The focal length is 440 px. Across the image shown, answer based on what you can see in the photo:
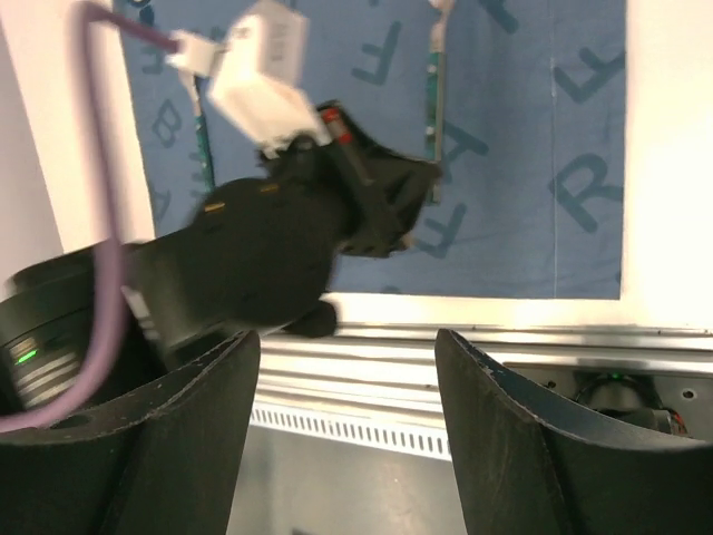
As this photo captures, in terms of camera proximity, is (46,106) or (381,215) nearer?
(381,215)

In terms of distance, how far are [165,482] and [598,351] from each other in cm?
39.2

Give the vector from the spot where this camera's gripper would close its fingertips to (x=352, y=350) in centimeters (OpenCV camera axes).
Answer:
(-0.1, 7.2, 36.0)

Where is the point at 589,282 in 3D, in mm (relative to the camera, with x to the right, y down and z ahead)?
(198, 10, 367)

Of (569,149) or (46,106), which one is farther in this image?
(46,106)

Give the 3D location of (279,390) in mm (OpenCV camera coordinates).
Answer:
(-103, 159, 582)

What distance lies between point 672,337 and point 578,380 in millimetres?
80

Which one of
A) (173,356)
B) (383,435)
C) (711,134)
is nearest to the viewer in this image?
(173,356)

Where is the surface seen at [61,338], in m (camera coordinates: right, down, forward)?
(-0.124, 0.028, 0.182)

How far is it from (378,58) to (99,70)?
0.445m

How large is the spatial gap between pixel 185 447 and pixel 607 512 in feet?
0.230

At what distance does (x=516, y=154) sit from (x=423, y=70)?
0.370 ft

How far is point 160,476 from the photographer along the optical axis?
0.072 meters

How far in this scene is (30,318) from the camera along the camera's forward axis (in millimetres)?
179

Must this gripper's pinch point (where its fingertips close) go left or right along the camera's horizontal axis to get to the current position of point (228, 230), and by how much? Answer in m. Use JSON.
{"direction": "left", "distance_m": 0.045}

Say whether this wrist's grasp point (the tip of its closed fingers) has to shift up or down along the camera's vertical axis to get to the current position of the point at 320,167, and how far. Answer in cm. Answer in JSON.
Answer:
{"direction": "up", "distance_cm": 7.6}

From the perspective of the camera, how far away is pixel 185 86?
1.754 feet

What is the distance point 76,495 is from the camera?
0.177 feet

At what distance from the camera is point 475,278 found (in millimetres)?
417

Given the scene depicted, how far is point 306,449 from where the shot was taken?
58.1 centimetres

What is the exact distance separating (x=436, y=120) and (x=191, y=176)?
0.335 meters

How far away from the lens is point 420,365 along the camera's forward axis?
0.470m

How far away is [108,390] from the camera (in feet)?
0.611

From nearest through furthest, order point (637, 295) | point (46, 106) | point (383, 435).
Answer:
point (637, 295) → point (383, 435) → point (46, 106)

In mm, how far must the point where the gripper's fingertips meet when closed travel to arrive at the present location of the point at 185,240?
68

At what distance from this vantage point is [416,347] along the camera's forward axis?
46.8 cm

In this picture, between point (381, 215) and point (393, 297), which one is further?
point (393, 297)
